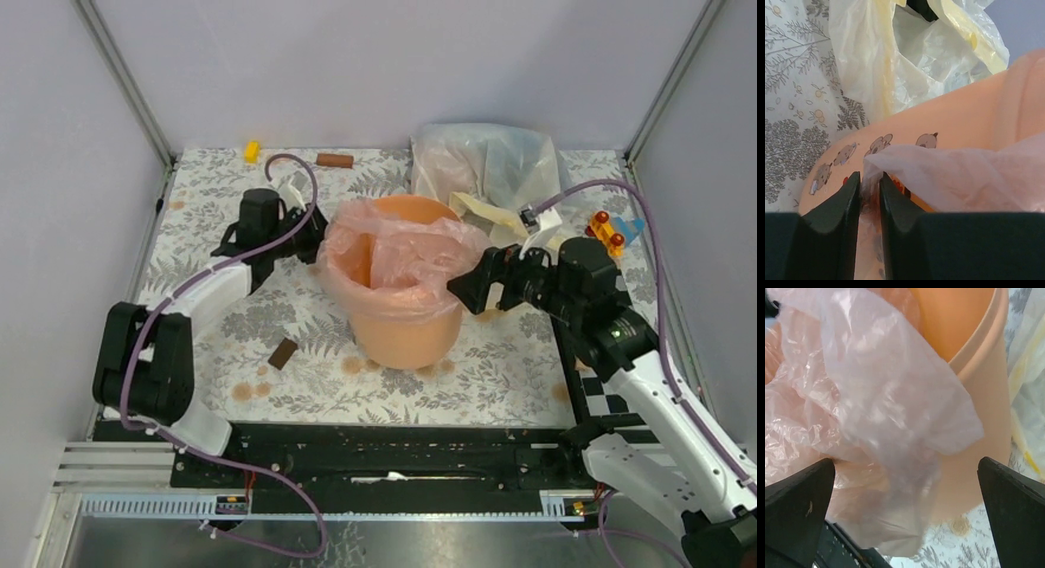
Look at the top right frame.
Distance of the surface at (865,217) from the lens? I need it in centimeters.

12.9 centimeters

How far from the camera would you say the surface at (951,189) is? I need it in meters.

0.111 meters

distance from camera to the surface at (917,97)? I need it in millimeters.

400 millimeters

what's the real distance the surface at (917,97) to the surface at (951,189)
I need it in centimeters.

30.2 centimeters

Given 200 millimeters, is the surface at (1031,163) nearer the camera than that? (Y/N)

Y

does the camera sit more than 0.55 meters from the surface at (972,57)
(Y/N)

N

